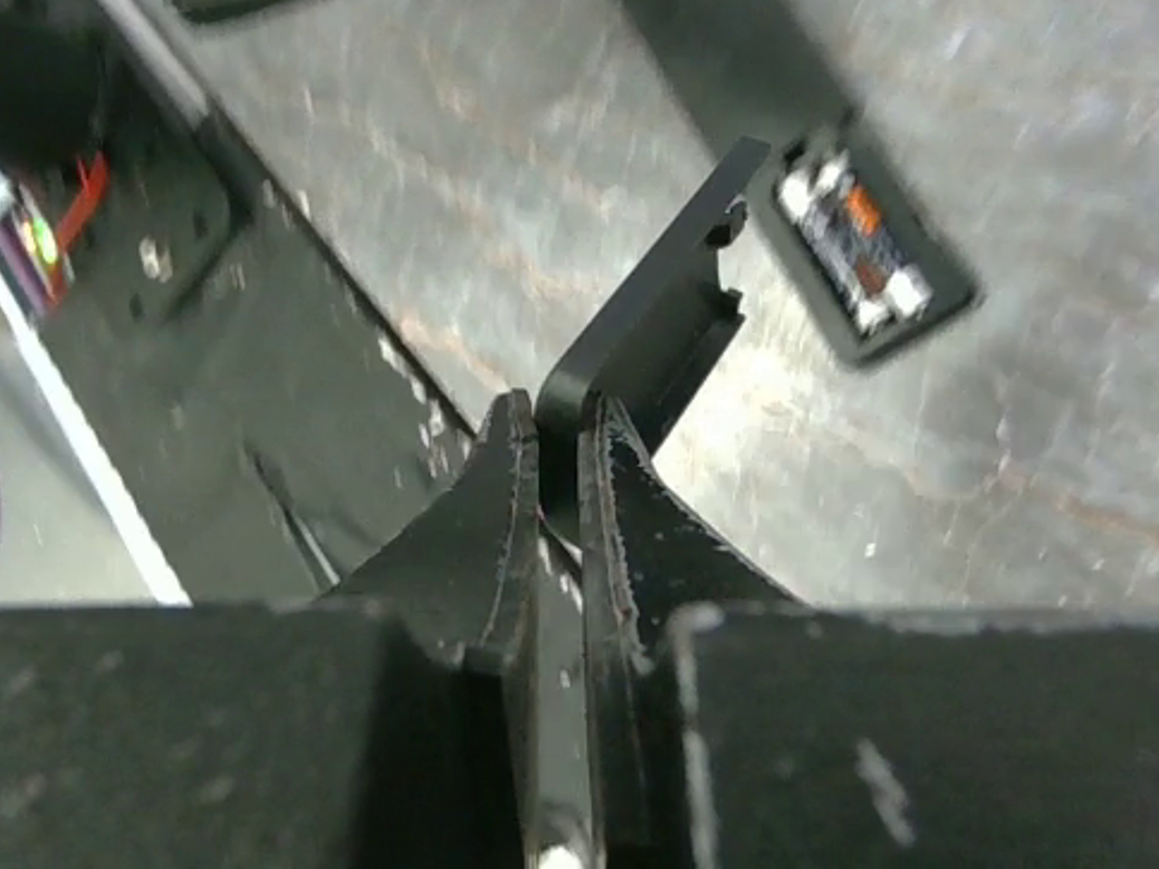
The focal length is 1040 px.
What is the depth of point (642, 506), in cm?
10.0
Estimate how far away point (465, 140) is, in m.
0.324
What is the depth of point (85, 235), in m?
0.388
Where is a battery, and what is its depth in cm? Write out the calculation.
Location: (829, 209)
Edges: (797, 158), (902, 321)
Size in the image = sqrt((902 - 797)^2 + (321 - 158)^2) = 194 px
Real size: about 4.9 cm
Distance from the camera = focal length * real size / size in the image = 1040 * 4.9 / 194 = 26.3 cm
